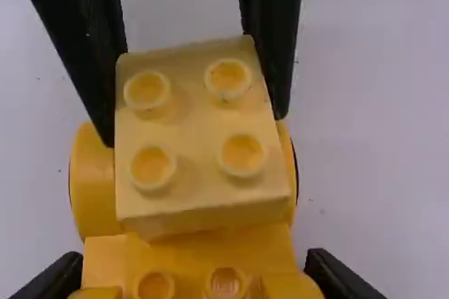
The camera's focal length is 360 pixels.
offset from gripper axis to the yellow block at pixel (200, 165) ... Right 0.0 inches / up 1.5 inches.
